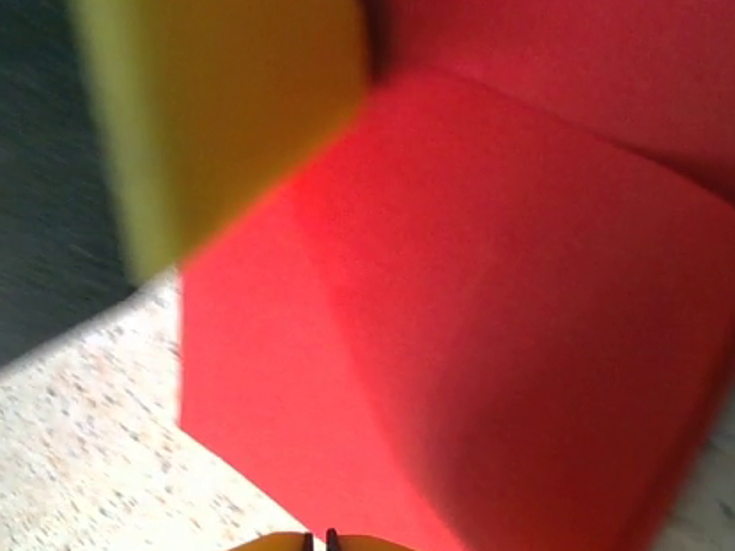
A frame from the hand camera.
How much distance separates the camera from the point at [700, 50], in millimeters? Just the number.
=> 69
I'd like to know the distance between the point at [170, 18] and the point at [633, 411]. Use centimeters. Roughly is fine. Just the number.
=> 7
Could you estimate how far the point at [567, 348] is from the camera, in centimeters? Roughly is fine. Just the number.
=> 9
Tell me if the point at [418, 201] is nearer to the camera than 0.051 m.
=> No
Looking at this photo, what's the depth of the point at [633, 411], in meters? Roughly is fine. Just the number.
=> 0.08
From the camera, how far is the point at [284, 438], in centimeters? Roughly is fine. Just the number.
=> 13
